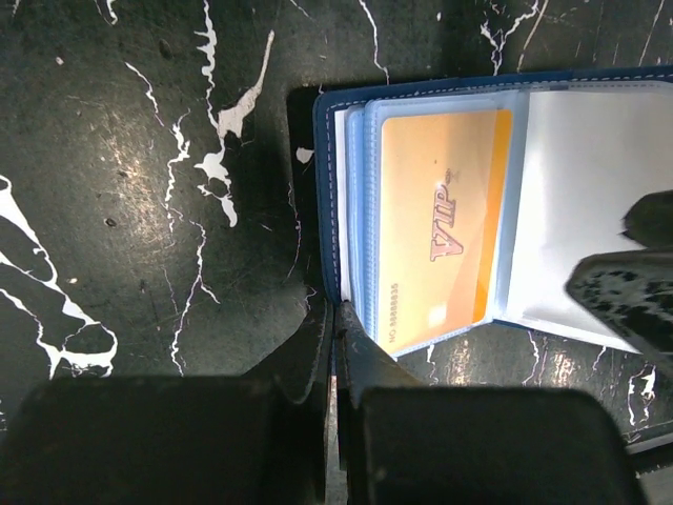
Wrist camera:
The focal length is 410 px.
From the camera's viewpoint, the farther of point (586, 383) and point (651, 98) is point (586, 383).
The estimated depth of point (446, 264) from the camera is 15cm.
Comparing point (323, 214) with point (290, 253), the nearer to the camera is point (323, 214).
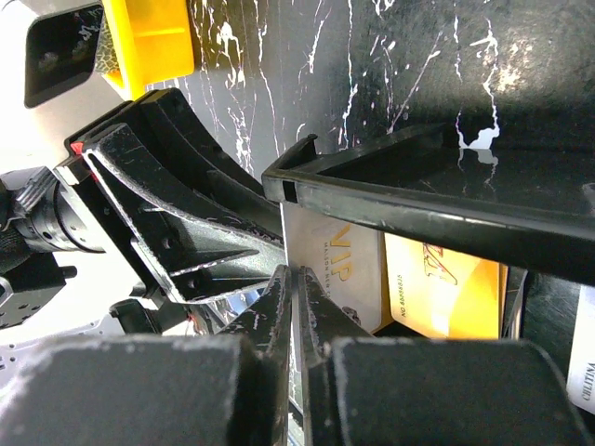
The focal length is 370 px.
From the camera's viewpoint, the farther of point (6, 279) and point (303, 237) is point (6, 279).
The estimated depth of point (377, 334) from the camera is 19cm.
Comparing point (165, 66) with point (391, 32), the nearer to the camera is point (391, 32).
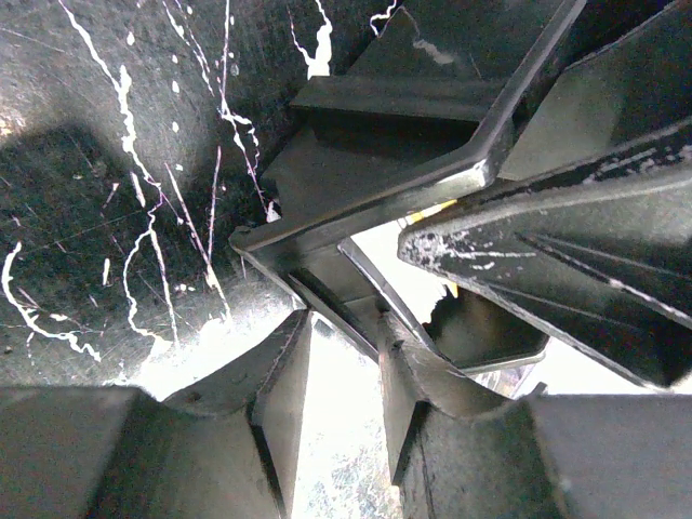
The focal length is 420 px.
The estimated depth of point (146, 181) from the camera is 12cm.
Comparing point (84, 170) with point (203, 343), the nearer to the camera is point (84, 170).
